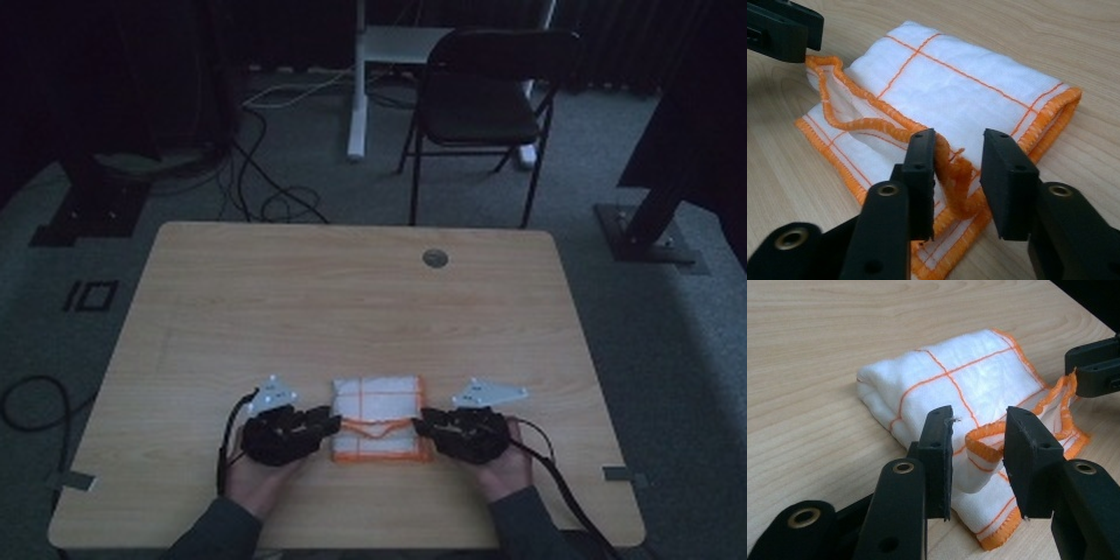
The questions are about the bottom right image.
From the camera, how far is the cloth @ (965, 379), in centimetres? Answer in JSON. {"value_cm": 16.7}
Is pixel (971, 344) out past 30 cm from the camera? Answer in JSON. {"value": false}
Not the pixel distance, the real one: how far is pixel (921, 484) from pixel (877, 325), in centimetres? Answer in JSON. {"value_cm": 18.9}
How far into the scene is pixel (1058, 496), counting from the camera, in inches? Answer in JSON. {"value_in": 2.7}
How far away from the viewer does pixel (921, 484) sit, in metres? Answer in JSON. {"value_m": 0.064}
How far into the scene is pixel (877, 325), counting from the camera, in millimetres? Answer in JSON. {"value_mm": 221}
